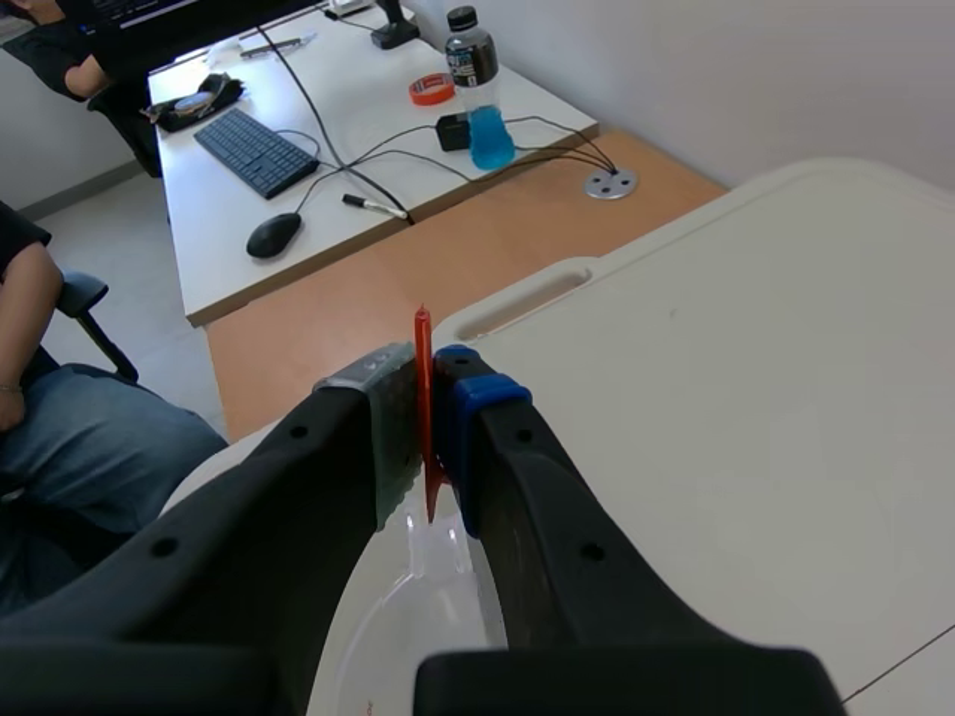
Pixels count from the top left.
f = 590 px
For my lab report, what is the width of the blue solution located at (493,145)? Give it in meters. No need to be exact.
Around 0.06 meters.
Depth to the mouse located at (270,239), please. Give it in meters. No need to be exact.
Around 0.88 meters.
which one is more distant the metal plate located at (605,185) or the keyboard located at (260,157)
The keyboard.
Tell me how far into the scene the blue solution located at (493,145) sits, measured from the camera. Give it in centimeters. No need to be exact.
Around 89 centimeters.
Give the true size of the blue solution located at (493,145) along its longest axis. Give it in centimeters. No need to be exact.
Around 9 centimeters.
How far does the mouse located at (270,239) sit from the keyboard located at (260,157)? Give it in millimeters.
Around 290 millimeters.
